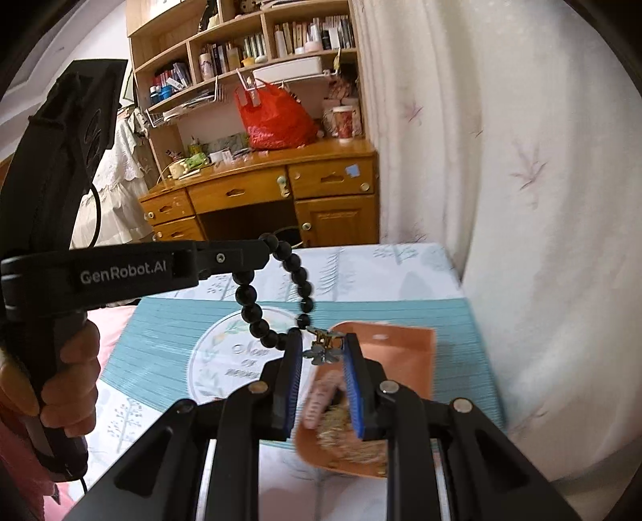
larger camera distance the orange jewelry box seen at (401, 361) or the red bag seen at (273, 120)	red bag
estimated depth of the curtain seen at (522, 200) (centimeters)	17.2
the round printed mat seen at (225, 353) depth from viewpoint (centimeters)	34.0
the wooden desk seen at (261, 188) to the orange jewelry box seen at (401, 361) dist (centimeters)	89.5
the wooden desk seen at (261, 188) observed depth (centimeters)	96.2
camera distance the surface at (409, 78) minus the small metal flower charm seen at (323, 347) (centimeters)	26.9
